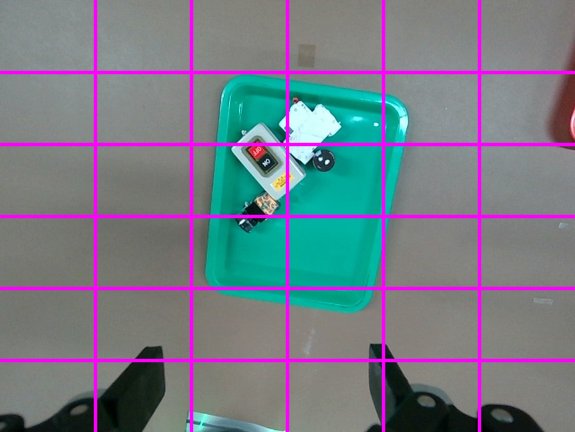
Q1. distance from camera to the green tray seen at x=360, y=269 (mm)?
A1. Roughly 555 millimetres.

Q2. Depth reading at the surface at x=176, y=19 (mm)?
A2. Roughly 486 millimetres.

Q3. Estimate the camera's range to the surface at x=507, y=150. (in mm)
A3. Roughly 507 millimetres.

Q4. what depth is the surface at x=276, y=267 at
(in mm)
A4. Roughly 567 millimetres.

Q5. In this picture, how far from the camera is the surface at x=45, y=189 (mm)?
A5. Roughly 555 millimetres.

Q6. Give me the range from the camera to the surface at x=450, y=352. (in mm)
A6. Roughly 591 millimetres.

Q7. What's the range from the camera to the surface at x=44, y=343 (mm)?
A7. Roughly 626 millimetres.

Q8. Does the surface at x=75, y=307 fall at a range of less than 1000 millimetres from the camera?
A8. Yep.

